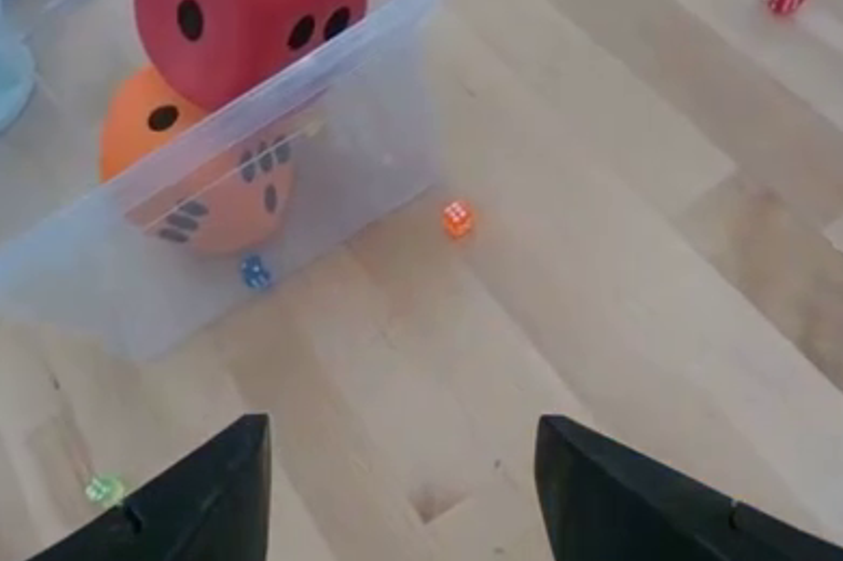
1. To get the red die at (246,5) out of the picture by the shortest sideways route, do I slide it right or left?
left
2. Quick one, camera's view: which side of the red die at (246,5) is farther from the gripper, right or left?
left
